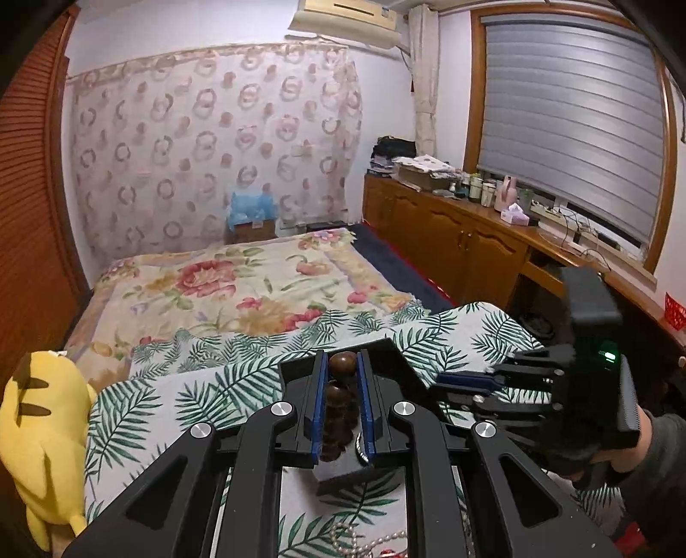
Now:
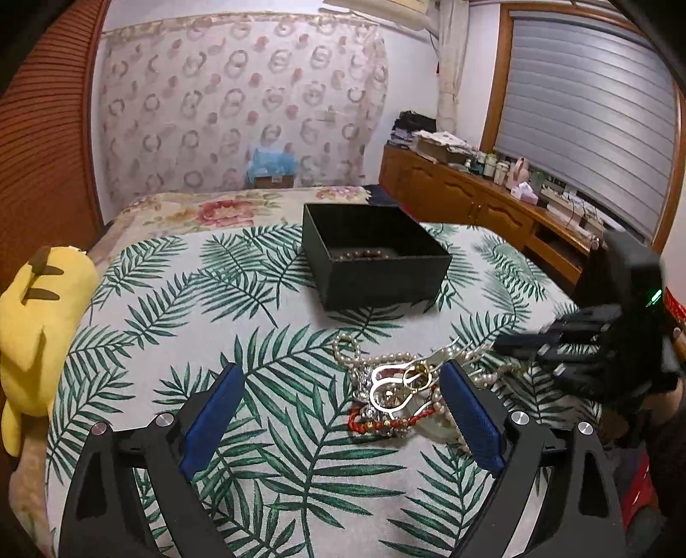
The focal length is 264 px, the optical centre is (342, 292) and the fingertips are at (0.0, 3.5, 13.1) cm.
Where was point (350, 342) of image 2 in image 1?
[346, 528]
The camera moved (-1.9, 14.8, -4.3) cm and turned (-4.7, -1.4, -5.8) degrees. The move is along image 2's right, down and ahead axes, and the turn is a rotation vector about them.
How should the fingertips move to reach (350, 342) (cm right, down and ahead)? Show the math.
Match in image 1: (346, 528)
Lens distortion: too large to triangulate
Estimated depth ≈ 22.0 cm
Right of the camera = (x - centre x) · depth / focal length = (350 - 342) · 22.0 / 264 = 0.7 cm
Down from the camera = (y - centre y) · depth / focal length = (342 - 292) · 22.0 / 264 = 4.2 cm
Offset = (right, down, depth) - fingertips = (0.7, 4.2, 22.0) - (0.0, 3.5, 13.1) = (0.7, 0.7, 8.9) cm
Between the fingers? no
